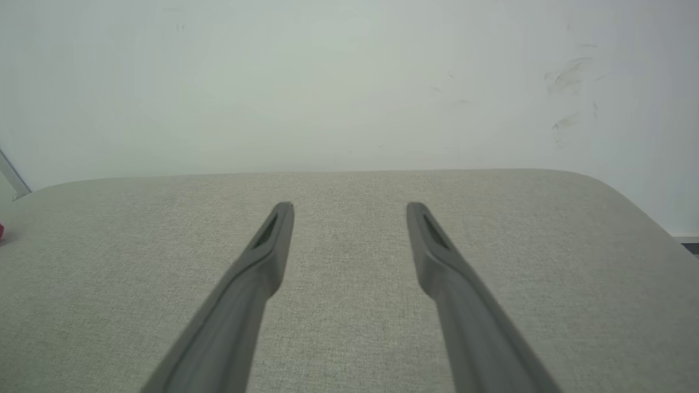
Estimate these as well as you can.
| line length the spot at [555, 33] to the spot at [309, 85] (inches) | 18.0 |
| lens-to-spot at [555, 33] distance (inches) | 19.1 |
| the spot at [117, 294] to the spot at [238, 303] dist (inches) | 12.5 |
